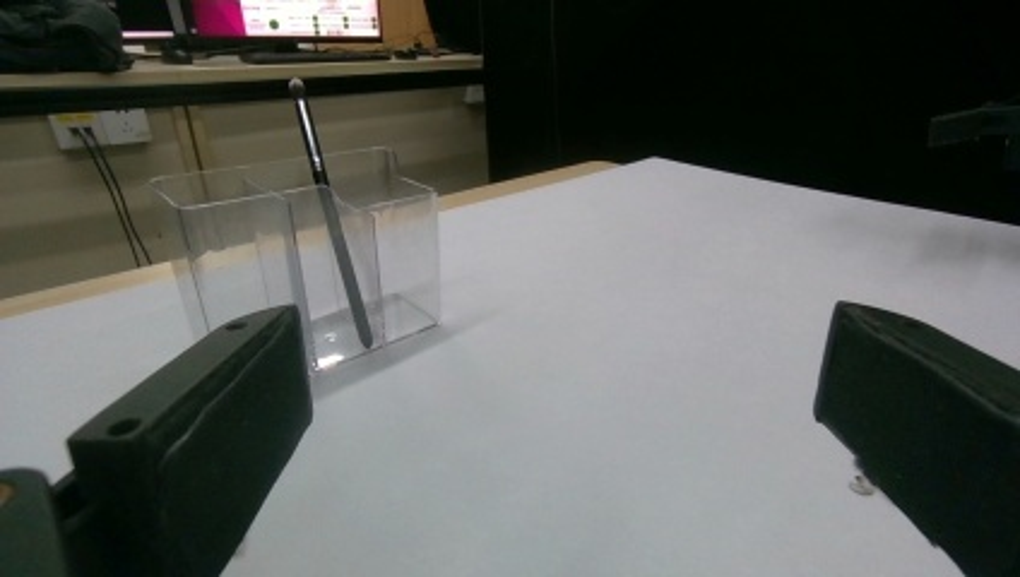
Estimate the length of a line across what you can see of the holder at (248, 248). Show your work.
Physical span ≈ 12.8 cm
Edges: (178, 282), (435, 247)
Apparent span = √((435 - 178)² + (282 - 247)²) = 259 px
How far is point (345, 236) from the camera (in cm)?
26.0
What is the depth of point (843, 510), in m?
0.214
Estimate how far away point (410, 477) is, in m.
0.223
